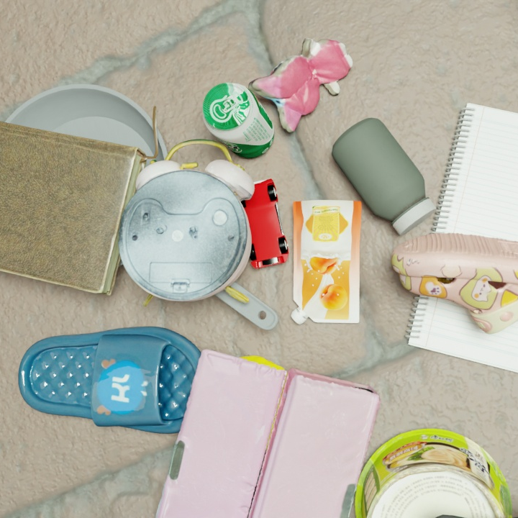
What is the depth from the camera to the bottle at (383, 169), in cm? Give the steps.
Opposite edges: (348, 128), (419, 224)
Physical span across the view ~ 11.4 cm
Span in the image = sqrt((419 - 348)**2 + (224 - 128)**2) = 119 px
Focal length ~ 660 px
Distance = focal length * physical span / span in the image = 660 * 11.4 / 119 = 63.2 cm
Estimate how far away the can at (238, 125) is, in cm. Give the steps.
Opposite edges: (209, 90), (268, 149)
Physical span across the view ~ 8.0 cm
Span in the image = sqrt((268 - 209)**2 + (149 - 90)**2) = 83 px
Distance = focal length * physical span / span in the image = 660 * 8.0 / 83 = 63.6 cm
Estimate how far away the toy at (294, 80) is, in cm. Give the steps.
Opposite edges: (274, 104), (345, 45)
Physical span across the view ~ 9.2 cm
Span in the image = sqrt((345 - 274)**2 + (104 - 45)**2) = 92 px
Distance = focal length * physical span / span in the image = 660 * 9.2 / 92 = 66.0 cm
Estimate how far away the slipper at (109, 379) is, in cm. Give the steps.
Opposite edges: (21, 361), (192, 383)
Physical span across the view ~ 17.0 cm
Span in the image = sqrt((192 - 21)**2 + (383 - 361)**2) = 172 px
Distance = focal length * physical span / span in the image = 660 * 17.0 / 172 = 65.2 cm
